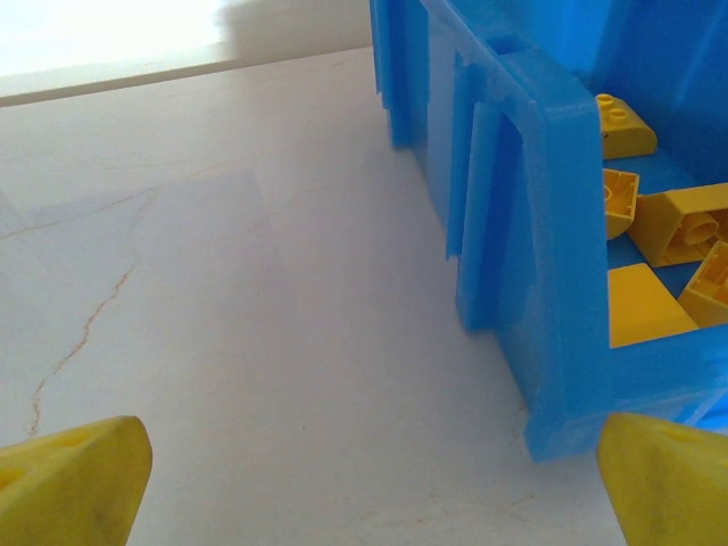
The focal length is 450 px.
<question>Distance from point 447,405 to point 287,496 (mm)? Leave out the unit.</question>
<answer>63</answer>
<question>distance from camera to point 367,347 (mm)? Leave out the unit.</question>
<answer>182</answer>
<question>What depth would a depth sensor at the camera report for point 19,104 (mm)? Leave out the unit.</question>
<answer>397</answer>
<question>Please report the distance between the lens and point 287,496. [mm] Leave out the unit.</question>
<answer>147</answer>
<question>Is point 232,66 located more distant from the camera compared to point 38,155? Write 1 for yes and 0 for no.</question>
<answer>1</answer>
